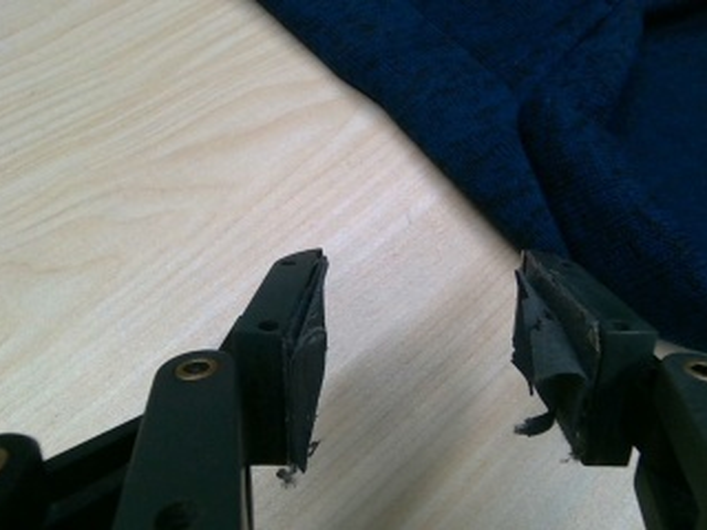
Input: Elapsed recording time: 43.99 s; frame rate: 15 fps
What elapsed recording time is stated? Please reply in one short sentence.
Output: The stated elapsed recording time is 43.99 s.
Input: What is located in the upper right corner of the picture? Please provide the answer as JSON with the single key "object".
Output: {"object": "dark blue fabric"}
Input: how far behind the surface at (279, 350), depth-wise, is the surface at (323, 482), in mm? A rough figure will do. Reply in plain English.
Output: The gap is 41 millimetres.
Input: Give me the depth of the navy garment @ (668, 133). (Unit: mm) A rough figure will do. Reply in plain English.
Output: Around 161 millimetres.
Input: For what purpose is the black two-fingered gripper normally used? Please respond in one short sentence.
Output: It is normally used for grasping and holding objects.
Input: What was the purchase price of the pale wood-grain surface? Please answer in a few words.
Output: The photo cannot tell.
